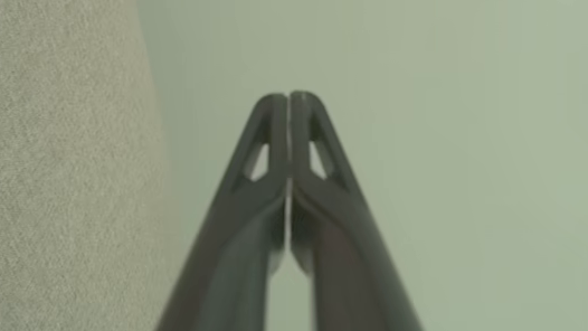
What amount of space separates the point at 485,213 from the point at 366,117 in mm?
323

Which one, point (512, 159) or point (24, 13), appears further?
point (512, 159)

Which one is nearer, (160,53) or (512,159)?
(160,53)

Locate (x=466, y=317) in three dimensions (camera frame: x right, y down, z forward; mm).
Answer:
(379, 328, 1278)

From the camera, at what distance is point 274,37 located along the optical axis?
0.815 m

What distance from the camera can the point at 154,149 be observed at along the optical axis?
0.474 meters

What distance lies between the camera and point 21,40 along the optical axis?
24.6 centimetres

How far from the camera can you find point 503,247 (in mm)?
1123

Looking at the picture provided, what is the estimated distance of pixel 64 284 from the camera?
301 millimetres

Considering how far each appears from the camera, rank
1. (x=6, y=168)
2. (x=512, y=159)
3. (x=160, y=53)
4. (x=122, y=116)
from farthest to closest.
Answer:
(x=512, y=159)
(x=160, y=53)
(x=122, y=116)
(x=6, y=168)

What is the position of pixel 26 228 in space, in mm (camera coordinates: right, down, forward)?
(-127, 30, 261)

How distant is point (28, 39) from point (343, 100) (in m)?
0.671

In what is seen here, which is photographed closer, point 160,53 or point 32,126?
point 32,126

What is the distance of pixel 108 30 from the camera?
354mm

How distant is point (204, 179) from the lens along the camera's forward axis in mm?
1013

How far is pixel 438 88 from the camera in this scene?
34.24 inches

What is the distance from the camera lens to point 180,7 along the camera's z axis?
0.785 m

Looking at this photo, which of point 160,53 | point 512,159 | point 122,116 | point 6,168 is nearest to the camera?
point 6,168

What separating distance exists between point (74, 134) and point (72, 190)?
31 mm

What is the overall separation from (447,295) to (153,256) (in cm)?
91.3

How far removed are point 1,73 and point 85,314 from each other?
15.9 cm

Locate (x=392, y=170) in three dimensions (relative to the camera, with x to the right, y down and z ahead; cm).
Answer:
(17.6, 0.7, 99.2)

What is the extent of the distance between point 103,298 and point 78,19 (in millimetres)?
174
